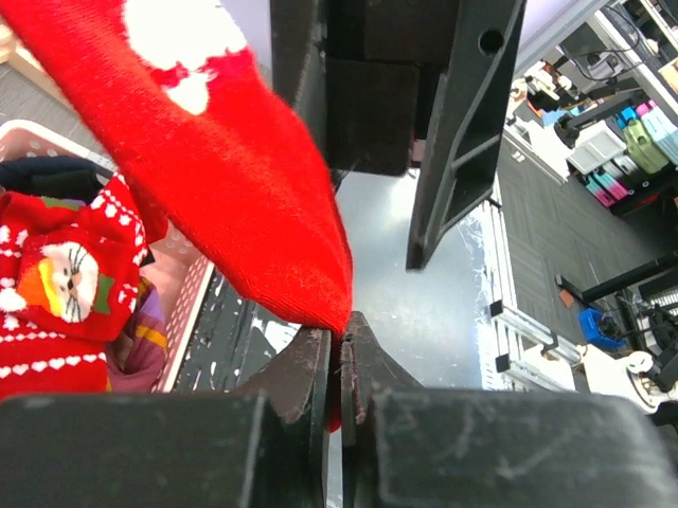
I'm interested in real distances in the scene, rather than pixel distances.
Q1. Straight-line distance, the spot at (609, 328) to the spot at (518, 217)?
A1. 1.06 m

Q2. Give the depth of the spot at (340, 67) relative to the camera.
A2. 0.19 m

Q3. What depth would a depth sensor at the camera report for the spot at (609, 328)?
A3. 3.34 m

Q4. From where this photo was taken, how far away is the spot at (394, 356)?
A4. 0.65 m

